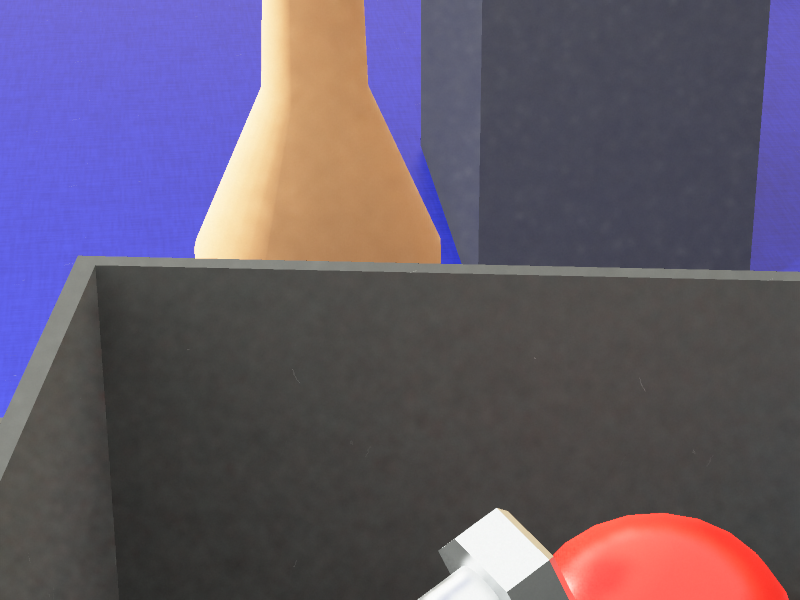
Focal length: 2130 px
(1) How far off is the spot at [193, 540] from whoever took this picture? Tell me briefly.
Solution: Roughly 59.9 centimeters from the viewpoint.
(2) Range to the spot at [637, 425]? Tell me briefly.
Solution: Maybe 57.5 centimeters.
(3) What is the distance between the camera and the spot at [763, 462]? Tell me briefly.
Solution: 57.8 centimeters.
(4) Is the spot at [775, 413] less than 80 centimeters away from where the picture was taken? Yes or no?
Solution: Yes
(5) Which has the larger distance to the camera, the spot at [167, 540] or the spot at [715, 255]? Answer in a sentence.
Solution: The farther one is the spot at [715, 255].
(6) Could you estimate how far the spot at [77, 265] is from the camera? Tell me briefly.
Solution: About 56.3 centimeters from the camera.
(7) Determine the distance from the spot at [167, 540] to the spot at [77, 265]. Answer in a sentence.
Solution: It comes to 8.7 centimeters.
